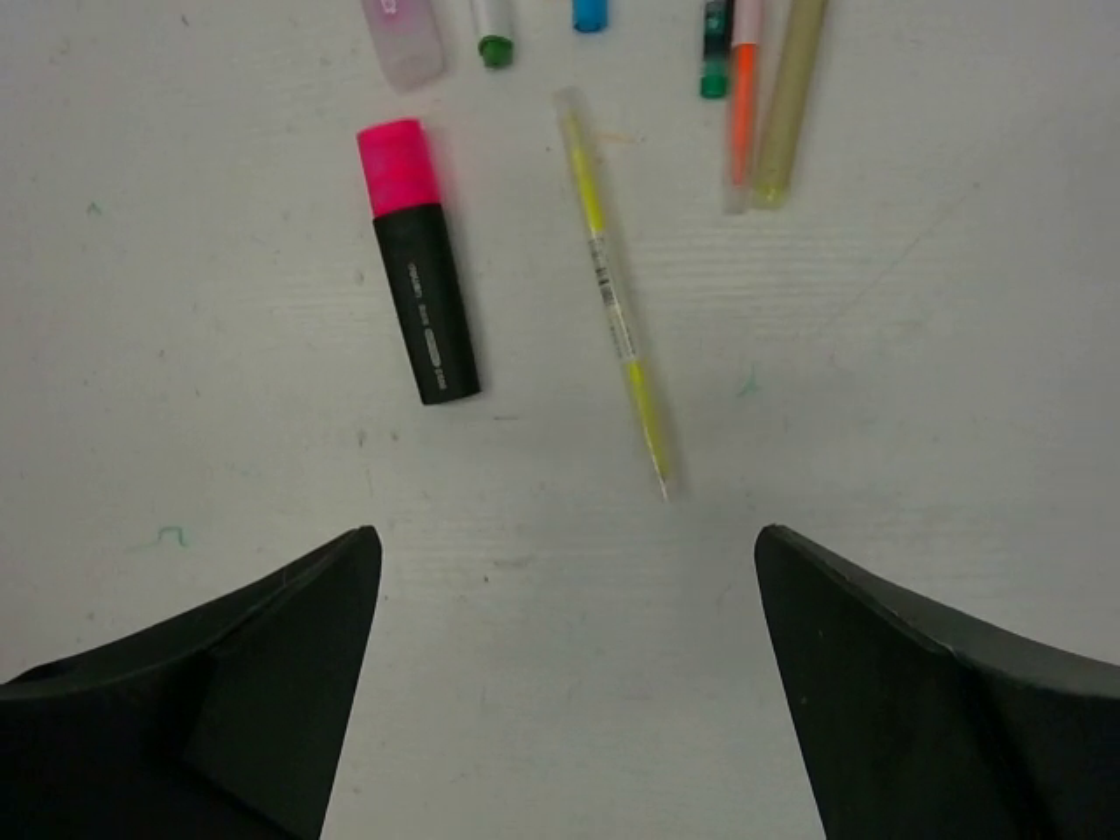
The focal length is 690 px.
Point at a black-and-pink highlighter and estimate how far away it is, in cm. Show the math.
Position in the image: (410, 226)
Edges: (387, 123), (449, 399)
Span in pixels = √((449 − 387)² + (399 − 123)²) = 283 px
Physical span ≈ 10.3 cm
Distance = focal length × physical span ÷ span in pixels = 690 × 10.3 ÷ 283 = 25.1 cm
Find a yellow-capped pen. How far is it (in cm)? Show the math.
Position in the image: (569, 109)
Edges: (563, 89), (666, 498)
Span in pixels = √((666 − 563)² + (498 − 89)²) = 422 px
Physical span ≈ 15.5 cm
Distance = focal length × physical span ÷ span in pixels = 690 × 15.5 ÷ 422 = 25.3 cm
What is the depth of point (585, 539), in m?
0.267
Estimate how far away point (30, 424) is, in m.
0.317
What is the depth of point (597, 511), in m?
0.265
